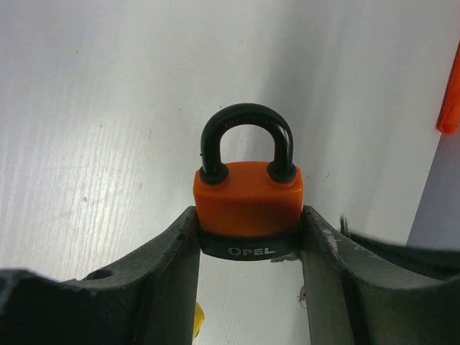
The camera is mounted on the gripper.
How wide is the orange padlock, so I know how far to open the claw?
0.043m

